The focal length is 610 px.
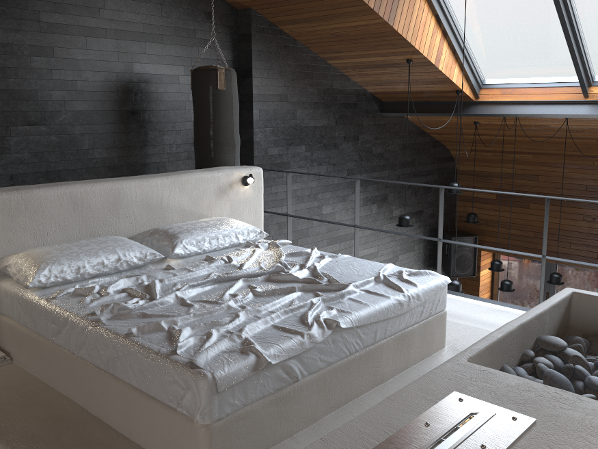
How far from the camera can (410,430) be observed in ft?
6.31

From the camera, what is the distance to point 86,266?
11.3 ft

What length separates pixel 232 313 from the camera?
2.88 metres

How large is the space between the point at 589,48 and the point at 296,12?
309 centimetres

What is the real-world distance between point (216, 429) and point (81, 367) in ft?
2.96

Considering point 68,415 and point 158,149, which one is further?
point 158,149

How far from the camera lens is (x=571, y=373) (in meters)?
2.75

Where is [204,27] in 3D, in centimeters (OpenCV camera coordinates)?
(-98, -204, 625)

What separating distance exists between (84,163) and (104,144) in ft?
0.86

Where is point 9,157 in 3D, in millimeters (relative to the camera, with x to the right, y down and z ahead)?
(-2341, -541, 4956)

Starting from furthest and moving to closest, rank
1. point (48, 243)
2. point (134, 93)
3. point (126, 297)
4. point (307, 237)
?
point (307, 237)
point (134, 93)
point (48, 243)
point (126, 297)

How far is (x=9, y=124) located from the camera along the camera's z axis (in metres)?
4.92

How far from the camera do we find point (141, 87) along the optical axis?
579cm

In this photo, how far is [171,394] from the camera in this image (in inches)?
93.6

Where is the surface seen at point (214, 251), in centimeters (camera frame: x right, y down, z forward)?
(-57, 18, 412)

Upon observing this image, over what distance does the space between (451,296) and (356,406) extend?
8.28 feet

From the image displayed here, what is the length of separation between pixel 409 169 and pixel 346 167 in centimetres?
152

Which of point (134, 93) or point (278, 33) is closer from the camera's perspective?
point (134, 93)

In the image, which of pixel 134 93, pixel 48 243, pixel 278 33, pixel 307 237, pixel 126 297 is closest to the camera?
pixel 126 297

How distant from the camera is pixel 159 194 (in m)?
4.30

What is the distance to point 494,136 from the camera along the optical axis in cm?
863

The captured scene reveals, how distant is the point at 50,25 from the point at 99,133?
983 mm

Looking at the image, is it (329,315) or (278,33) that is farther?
(278,33)
